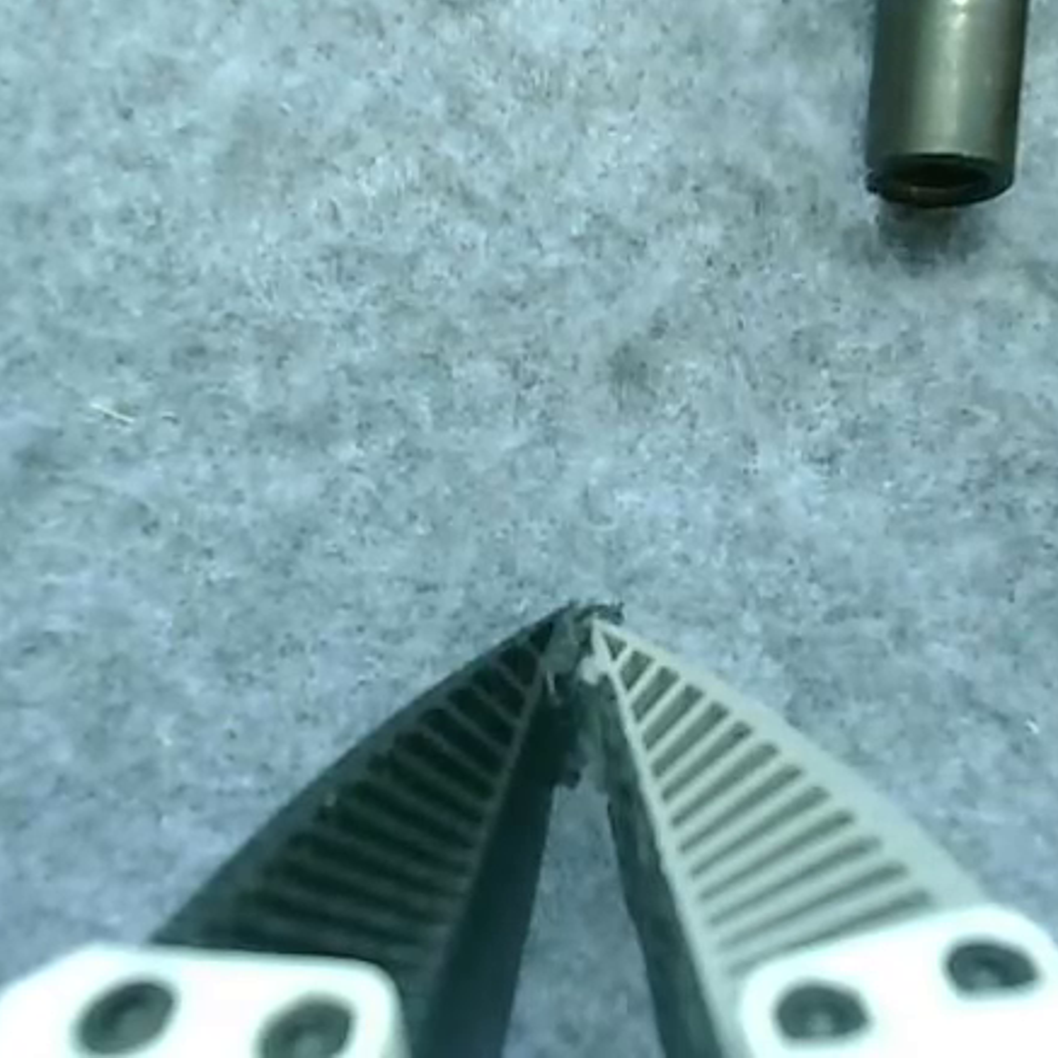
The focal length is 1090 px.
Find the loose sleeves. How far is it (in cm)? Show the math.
Location: (950, 47)
Edges: (875, 43), (1022, 55)
Span in the image = √((1022 - 875)² + (55 - 43)²) = 147 px
True span ≈ 1.7 cm
Depth = focal length · true span / span in the image = 1090 · 1.7 / 147 = 12.6 cm
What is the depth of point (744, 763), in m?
0.101
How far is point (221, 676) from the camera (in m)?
0.137
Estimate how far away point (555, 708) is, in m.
0.118
